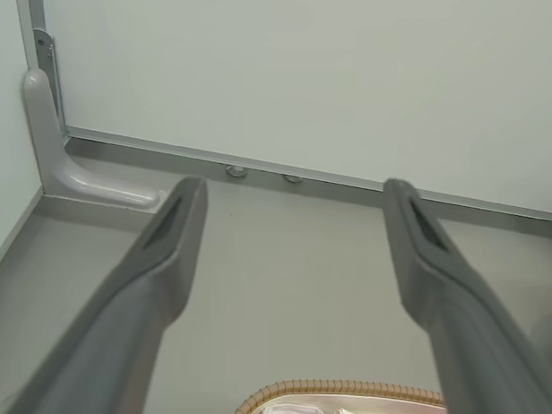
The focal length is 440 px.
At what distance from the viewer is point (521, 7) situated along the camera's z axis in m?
0.527

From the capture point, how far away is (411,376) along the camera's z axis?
1.964 feet

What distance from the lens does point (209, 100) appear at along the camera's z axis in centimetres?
63.9

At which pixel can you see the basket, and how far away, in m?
(327, 391), 0.418 m

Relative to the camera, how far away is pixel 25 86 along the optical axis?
1.548 ft

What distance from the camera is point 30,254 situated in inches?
24.06

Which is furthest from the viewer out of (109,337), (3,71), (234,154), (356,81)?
(234,154)

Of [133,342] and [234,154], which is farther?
[234,154]

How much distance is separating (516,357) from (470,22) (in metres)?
0.586

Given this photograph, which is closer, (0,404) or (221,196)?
(0,404)

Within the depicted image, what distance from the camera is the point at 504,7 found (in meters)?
0.528

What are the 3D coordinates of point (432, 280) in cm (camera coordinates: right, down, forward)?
(2.9, 1.3, 8.1)

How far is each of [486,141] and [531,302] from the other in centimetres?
28.5

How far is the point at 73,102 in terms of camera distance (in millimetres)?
645

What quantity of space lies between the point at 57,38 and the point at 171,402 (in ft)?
1.593

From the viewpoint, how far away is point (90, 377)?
6.4cm

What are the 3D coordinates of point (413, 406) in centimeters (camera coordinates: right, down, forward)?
(13.3, 19.2, 43.5)

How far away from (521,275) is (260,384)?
51.2 cm
